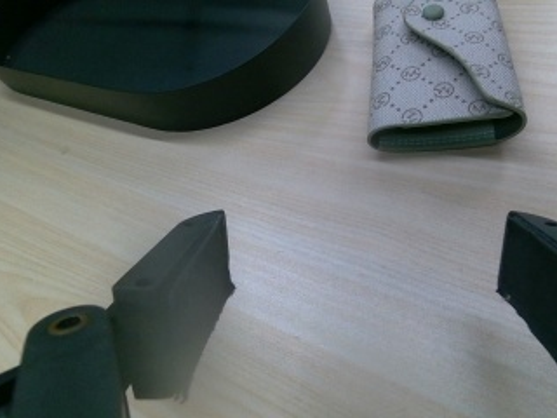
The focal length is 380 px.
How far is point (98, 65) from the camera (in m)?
0.274
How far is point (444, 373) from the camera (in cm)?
12.4
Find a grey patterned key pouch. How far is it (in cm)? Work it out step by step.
Position in the image: (446, 101)
Edges: (373, 75), (516, 75)
Size in the image = 516 − 373 = 143 px
Real size ≈ 6.2 cm
Distance = focal length × real size ÷ size in the image = 380 × 6.2 ÷ 143 = 16.5 cm
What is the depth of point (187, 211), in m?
0.184
